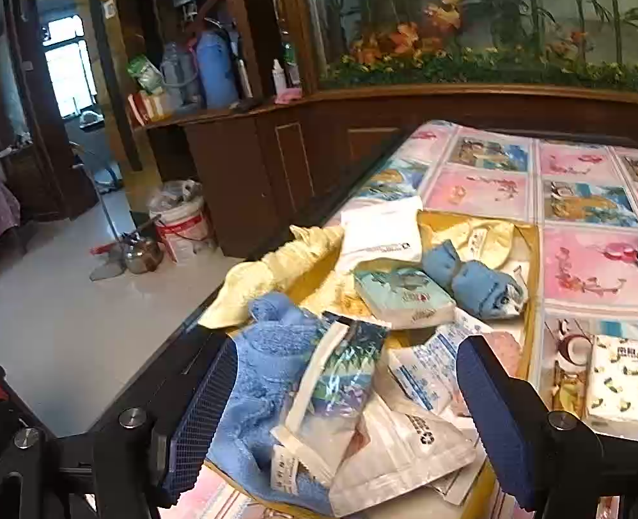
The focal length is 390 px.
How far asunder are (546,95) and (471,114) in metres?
0.276

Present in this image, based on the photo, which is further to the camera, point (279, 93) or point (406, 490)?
point (279, 93)

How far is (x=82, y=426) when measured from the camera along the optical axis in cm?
117.8

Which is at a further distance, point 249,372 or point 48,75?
point 48,75

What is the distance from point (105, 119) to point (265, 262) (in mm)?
2222

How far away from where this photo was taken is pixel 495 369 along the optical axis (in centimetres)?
9.4

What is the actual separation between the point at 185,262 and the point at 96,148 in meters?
2.545

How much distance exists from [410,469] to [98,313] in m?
1.993

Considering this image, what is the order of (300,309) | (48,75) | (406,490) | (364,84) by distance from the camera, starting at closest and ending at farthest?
(406,490) → (300,309) → (364,84) → (48,75)

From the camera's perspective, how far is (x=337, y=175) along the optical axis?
1614mm

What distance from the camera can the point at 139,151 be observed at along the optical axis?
197.1 cm

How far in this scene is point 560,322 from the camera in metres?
0.267

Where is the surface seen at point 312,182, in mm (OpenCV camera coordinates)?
(-30, -332, 1675)

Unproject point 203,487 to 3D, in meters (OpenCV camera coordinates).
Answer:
(-0.075, 0.144, 0.212)

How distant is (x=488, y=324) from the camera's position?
282 millimetres

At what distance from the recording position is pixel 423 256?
30.0 cm

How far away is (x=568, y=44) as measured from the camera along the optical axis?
0.994 m

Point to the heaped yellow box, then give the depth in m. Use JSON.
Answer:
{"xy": [532, 301], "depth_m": 0.235}
